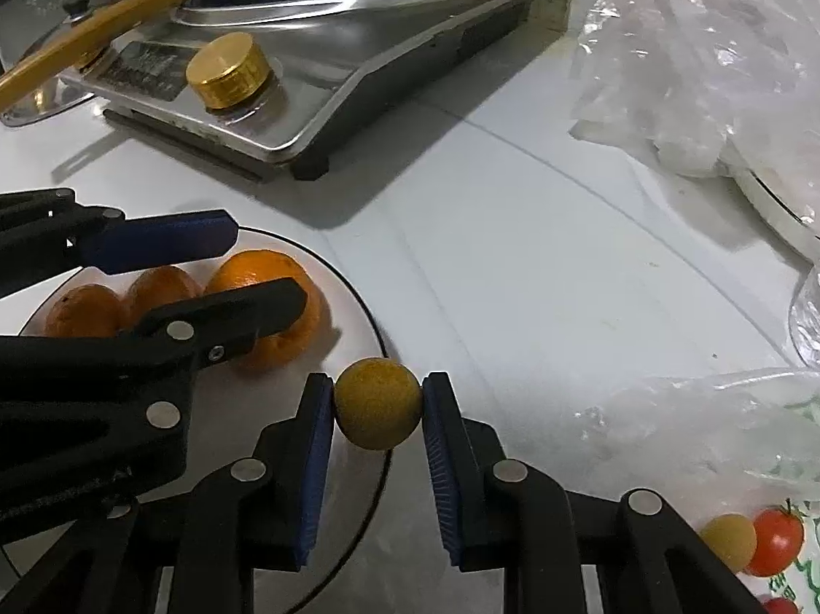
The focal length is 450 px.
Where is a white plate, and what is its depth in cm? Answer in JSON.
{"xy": [358, 316], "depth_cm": 16.1}
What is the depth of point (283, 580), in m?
0.107
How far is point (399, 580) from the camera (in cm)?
12.1
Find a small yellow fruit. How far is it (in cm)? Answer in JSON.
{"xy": [380, 403], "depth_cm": 10.9}
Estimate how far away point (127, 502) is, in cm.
6.7
